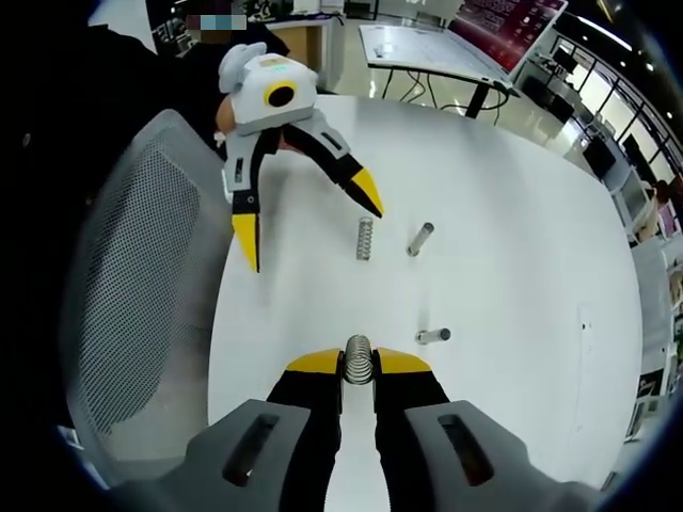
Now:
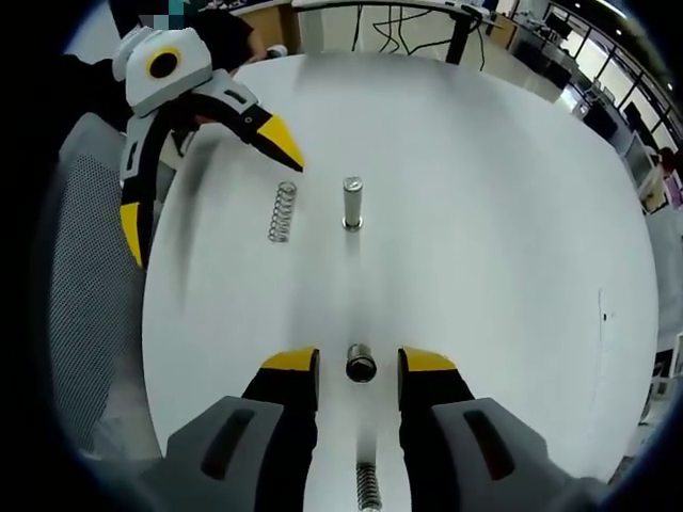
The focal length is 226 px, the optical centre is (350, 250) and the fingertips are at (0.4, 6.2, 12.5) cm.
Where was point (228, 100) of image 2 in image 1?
[326, 143]
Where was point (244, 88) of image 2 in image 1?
[338, 134]
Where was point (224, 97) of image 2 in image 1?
[322, 139]
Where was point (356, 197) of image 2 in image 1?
[426, 236]
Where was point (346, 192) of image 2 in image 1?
[422, 232]
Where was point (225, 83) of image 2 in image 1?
[321, 125]
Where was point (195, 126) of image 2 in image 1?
[275, 150]
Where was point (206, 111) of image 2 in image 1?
[299, 144]
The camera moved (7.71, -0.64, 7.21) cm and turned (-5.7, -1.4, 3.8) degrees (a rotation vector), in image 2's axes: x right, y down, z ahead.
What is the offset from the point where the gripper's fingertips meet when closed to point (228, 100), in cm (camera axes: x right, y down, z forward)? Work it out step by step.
In image 1: (326, 143)
Lens distortion: too large to triangulate
Depth ≈ 13.3 cm
Right of the camera ≈ -9.9 cm
Down from the camera ≈ -12.1 cm
Offset = (right, down, depth) − fingertips = (-9.9, -12.1, 13.3) − (0.4, 6.2, 12.5) = (-10.3, -18.3, 0.8) cm
Would the fingertips close on that exact spot? no
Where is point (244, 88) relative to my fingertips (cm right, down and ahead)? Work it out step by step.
In image 1: (338, 134)
Lens distortion: too large to triangulate
Depth ≈ 14.3 cm
Right of the camera ≈ -9.2 cm
Down from the camera ≈ -14.2 cm
Offset = (right, down, depth) − fingertips = (-9.2, -14.2, 14.3) − (0.4, 6.2, 12.5) = (-9.6, -20.4, 1.8) cm
Would the fingertips close on that exact spot? no
